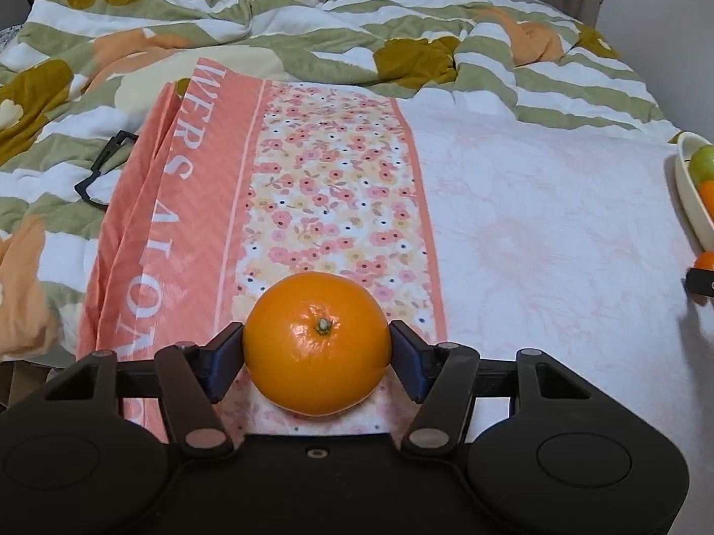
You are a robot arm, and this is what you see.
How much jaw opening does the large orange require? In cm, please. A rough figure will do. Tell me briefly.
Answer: Roughly 5 cm.
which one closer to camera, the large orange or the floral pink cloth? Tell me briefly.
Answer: That would be the large orange.
